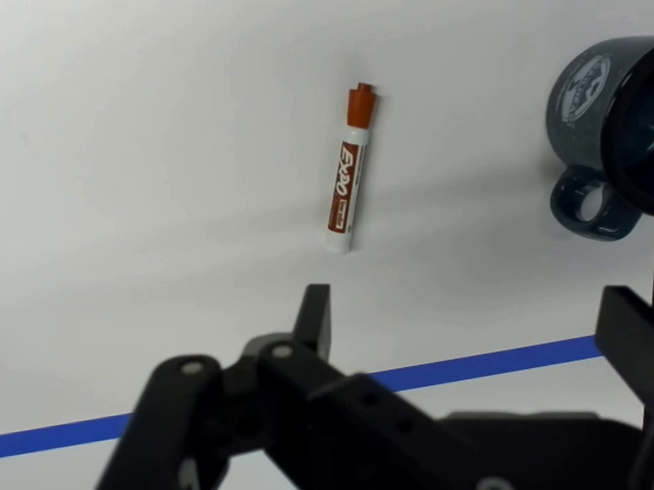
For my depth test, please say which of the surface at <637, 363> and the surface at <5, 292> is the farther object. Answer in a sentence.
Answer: Of the surface at <637, 363> and the surface at <5, 292>, the camera is farther from the surface at <5, 292>.
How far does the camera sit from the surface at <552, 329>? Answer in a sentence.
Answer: The surface at <552, 329> lies at roughly 0.406 metres from the camera.
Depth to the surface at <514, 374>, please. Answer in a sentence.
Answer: In this image, the depth of the surface at <514, 374> is roughly 0.422 metres.
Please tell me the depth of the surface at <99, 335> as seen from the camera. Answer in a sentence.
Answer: From the lens, the surface at <99, 335> is about 0.408 metres away.
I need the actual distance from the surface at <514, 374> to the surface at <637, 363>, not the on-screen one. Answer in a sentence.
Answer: As the crow flies, the surface at <514, 374> to the surface at <637, 363> is 0.313 metres.
